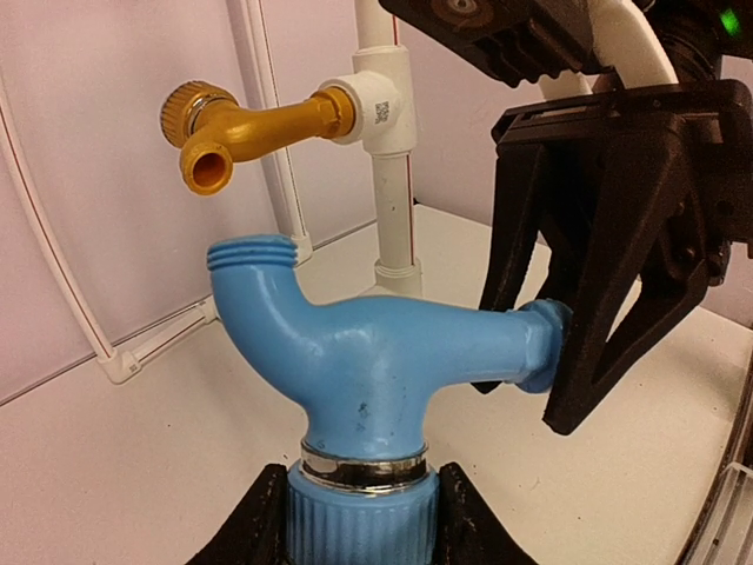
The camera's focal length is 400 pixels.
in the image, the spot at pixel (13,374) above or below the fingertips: above
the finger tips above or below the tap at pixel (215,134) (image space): below
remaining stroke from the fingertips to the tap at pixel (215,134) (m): 0.094
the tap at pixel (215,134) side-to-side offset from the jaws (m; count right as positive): -0.061
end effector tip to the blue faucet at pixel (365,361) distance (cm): 3.7
